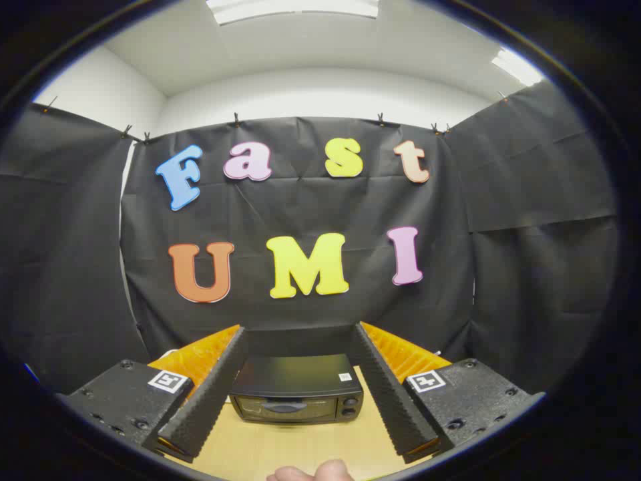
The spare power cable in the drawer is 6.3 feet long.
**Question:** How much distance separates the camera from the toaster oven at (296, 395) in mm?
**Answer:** 376 millimetres

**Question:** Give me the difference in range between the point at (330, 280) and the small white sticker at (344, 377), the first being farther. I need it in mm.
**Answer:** 465 millimetres

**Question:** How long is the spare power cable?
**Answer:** The spare power cable is 6.3 feet long.

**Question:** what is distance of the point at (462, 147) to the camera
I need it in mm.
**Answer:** 986 millimetres

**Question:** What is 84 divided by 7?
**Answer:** It's 12.

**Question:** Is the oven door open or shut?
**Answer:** The oven door is shut.

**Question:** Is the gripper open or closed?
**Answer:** It's open.

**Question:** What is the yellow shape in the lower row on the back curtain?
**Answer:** It is a letter M.

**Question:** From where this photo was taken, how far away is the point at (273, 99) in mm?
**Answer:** 1073 millimetres

